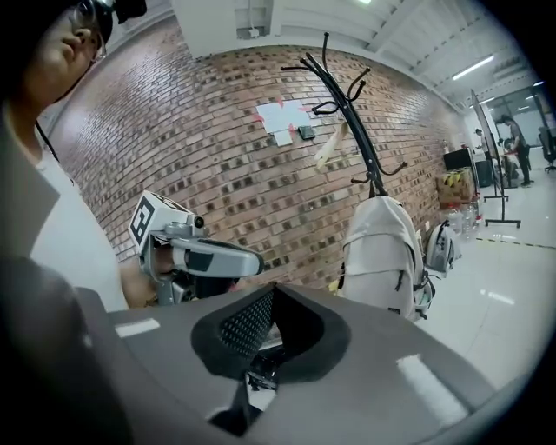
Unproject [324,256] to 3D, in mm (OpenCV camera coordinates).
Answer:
(286, 217, 767)

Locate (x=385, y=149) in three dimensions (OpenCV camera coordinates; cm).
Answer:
(84.5, -56.5, 78.5)

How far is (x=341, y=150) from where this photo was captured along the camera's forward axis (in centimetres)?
73.9

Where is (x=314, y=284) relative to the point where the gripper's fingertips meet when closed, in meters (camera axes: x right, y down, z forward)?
(0.243, 0.350, 0.667)

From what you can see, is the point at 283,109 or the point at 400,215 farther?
the point at 283,109

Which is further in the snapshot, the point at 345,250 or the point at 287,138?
the point at 287,138

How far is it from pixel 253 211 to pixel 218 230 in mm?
220

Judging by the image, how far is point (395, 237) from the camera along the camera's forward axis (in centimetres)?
32.3

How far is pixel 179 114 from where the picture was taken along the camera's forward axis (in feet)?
1.96

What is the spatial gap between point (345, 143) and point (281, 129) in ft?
1.42

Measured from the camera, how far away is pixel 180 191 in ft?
2.11

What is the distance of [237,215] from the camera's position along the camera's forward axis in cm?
69.2

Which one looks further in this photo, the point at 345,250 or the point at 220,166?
the point at 220,166

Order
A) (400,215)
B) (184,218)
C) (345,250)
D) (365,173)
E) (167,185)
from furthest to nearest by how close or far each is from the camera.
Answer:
1. (365,173)
2. (167,185)
3. (345,250)
4. (400,215)
5. (184,218)

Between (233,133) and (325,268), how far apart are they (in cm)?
98.7

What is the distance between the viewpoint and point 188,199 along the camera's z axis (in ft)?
2.14

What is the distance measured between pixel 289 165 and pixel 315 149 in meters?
0.20

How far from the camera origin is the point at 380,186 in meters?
0.42

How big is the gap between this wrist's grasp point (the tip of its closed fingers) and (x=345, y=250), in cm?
43.5

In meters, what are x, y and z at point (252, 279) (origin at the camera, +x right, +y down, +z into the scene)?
(-0.150, 0.339, 0.724)

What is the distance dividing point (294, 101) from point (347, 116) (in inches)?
19.13

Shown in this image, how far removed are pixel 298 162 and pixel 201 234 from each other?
67.9 cm

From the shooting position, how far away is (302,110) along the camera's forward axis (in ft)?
2.27

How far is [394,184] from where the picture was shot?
81.1 centimetres

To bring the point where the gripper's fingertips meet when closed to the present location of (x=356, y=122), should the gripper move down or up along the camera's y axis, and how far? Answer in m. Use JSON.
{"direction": "up", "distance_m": 0.447}

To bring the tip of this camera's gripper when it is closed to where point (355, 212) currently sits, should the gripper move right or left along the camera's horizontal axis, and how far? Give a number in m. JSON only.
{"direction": "right", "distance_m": 0.288}

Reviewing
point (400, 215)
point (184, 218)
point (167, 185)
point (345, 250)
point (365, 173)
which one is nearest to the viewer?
point (184, 218)
